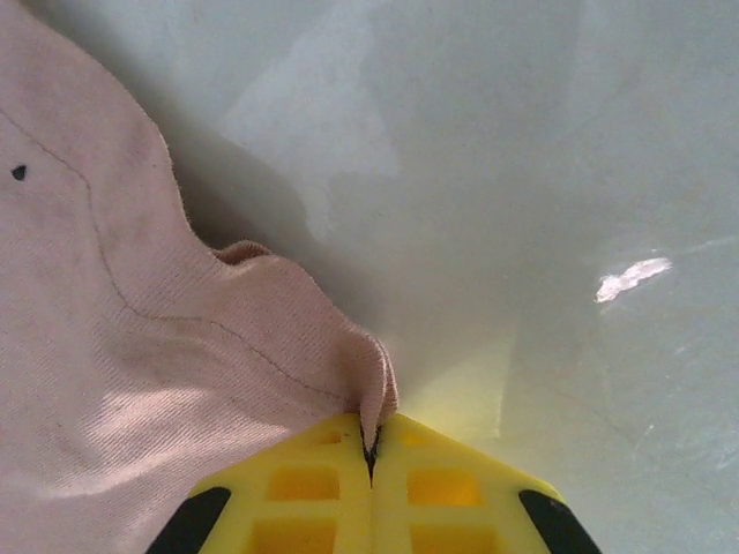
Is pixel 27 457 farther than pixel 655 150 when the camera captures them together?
Yes

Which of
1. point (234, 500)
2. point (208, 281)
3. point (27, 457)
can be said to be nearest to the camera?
point (234, 500)

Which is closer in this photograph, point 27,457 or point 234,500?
point 234,500

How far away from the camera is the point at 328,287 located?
83 mm

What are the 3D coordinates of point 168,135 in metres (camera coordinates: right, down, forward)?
(-0.034, -0.024, 0.076)

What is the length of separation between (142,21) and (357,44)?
3.4 cm

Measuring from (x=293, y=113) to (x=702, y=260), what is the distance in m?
0.07

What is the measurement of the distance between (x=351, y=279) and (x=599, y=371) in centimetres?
4.7

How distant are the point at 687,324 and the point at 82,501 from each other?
0.476 ft

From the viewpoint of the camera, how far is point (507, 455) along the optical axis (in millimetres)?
91

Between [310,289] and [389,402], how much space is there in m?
0.03

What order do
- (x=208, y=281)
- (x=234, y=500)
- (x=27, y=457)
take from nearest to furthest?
(x=234, y=500), (x=208, y=281), (x=27, y=457)

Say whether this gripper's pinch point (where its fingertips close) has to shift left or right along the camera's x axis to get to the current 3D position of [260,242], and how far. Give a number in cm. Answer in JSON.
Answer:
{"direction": "left", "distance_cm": 2.1}

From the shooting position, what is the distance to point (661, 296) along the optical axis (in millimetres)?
72

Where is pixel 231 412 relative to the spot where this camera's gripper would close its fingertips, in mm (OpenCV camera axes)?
(-30, -5, 2)

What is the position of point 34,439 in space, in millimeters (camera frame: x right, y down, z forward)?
(-82, 40, 111)

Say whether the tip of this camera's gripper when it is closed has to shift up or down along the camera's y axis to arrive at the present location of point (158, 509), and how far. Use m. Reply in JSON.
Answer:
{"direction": "down", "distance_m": 0.026}

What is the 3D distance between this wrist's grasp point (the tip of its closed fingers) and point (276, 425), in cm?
2.1

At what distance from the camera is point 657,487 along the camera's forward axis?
87mm

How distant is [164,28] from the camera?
69 mm

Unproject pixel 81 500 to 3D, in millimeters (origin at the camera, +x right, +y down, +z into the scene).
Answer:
(-76, 59, 119)

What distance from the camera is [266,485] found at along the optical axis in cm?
6.5

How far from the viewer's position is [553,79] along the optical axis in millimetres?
62

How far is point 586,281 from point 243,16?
0.219 feet

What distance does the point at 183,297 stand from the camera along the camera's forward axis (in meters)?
0.09

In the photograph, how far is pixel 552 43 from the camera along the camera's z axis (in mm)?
61
